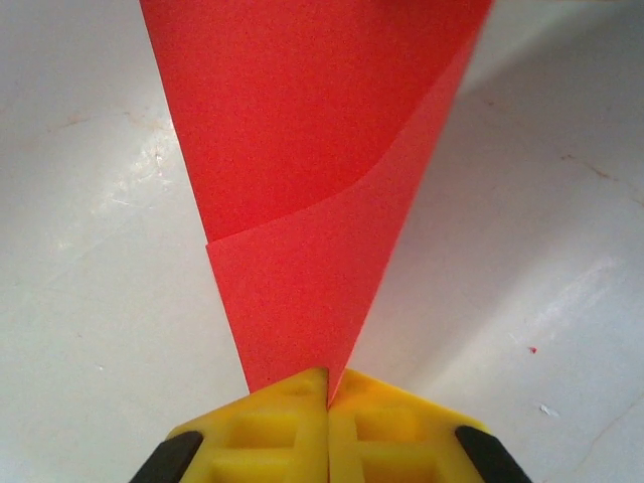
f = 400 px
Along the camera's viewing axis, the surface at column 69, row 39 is 12.0 cm out.
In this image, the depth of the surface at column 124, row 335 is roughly 11.9 cm.
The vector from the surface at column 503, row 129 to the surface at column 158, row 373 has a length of 12.2 cm.
